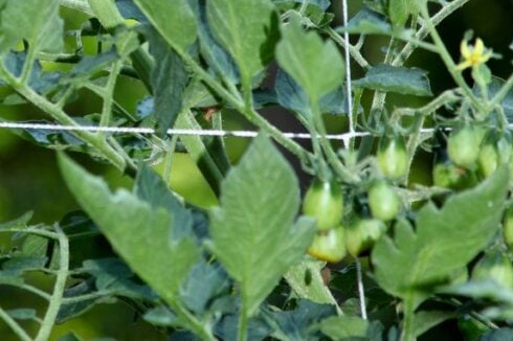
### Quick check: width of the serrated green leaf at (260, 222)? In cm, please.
4.7 cm.

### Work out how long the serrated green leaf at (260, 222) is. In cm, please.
8.1 cm.

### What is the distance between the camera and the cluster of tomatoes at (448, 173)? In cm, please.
92.5 cm.

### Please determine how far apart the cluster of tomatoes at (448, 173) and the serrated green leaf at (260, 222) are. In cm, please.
15.0 cm.

